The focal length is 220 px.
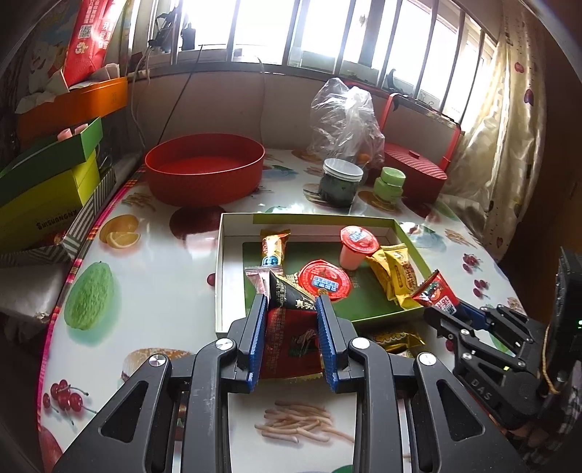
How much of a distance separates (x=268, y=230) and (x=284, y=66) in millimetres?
443

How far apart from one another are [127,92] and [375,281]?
2.107ft

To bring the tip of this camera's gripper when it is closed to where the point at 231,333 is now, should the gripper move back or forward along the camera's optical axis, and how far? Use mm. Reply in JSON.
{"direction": "back", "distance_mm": 43}

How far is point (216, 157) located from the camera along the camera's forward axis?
434 millimetres

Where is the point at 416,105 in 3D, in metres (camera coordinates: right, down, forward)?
(0.403, -0.443, 0.524)

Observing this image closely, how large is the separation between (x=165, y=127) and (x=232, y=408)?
58.9 cm

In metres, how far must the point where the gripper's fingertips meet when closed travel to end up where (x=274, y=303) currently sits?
0.021

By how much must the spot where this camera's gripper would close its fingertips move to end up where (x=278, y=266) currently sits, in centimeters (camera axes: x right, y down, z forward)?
(-1.0, -1.4, 8.2)

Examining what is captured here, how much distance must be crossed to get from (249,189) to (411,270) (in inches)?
10.31

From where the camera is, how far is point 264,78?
0.428 m

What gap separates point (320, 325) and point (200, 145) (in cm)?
45.0

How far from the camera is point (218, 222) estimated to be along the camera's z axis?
29.0cm

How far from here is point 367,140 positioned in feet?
1.381

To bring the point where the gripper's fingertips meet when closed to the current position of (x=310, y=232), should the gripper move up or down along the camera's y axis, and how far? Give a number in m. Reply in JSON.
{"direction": "up", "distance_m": 0.051}

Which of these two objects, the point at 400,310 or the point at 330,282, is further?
the point at 400,310

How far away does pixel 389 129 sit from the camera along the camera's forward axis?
563 millimetres

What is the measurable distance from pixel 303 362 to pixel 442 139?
2.842ft

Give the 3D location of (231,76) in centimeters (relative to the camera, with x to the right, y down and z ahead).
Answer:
(-13.8, -40.0, 41.1)

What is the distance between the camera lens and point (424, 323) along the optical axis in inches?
8.61

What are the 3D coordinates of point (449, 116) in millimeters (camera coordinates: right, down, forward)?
(595, -476, 569)

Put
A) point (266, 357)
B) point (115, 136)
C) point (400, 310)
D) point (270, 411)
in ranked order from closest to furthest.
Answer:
point (266, 357)
point (270, 411)
point (400, 310)
point (115, 136)

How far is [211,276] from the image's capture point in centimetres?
22.6

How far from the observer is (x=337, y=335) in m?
0.084

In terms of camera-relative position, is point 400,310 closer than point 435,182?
Yes

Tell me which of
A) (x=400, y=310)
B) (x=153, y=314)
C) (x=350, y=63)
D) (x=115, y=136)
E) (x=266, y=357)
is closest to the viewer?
(x=266, y=357)

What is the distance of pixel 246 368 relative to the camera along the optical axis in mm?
72

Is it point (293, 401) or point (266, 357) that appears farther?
point (293, 401)
